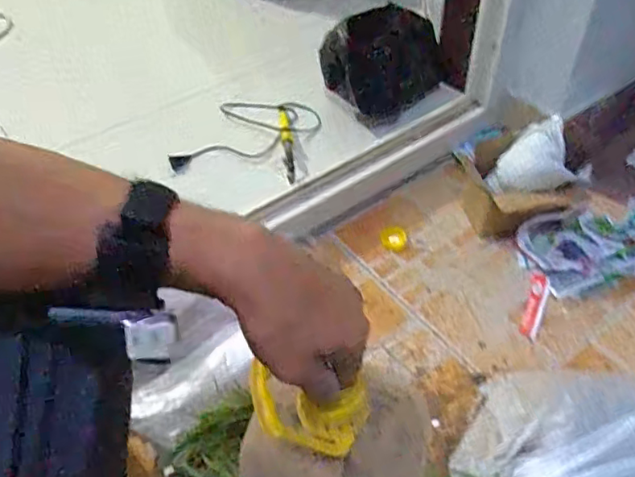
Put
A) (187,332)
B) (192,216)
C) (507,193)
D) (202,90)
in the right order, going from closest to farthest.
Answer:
1. (192,216)
2. (187,332)
3. (507,193)
4. (202,90)

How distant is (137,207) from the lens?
327 millimetres

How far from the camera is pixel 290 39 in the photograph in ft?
4.92

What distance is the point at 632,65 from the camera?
3.320 feet

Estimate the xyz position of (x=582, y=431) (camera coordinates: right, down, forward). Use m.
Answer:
(0.266, 0.193, 0.574)

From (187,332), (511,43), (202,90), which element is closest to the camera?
(187,332)

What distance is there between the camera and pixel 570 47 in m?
0.97

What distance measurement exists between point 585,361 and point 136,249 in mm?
680

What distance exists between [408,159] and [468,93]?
18.8 cm

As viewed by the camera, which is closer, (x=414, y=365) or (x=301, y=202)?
(x=414, y=365)

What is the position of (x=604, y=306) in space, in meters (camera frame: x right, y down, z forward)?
(0.416, 0.098, 0.827)

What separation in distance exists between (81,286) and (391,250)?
657 mm

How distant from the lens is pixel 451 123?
3.438 feet

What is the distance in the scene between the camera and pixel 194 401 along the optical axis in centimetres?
71.0

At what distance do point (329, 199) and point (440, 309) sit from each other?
25.2cm

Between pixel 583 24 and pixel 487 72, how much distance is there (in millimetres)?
172

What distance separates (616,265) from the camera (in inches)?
34.03

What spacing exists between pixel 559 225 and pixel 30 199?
804 mm

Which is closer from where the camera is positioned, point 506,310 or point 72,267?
point 72,267

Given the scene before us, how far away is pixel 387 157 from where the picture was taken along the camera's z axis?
993 millimetres

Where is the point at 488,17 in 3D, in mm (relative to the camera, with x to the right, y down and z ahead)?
(293, -378, 982)

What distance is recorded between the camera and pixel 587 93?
1.01m

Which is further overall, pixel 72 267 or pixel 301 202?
pixel 301 202
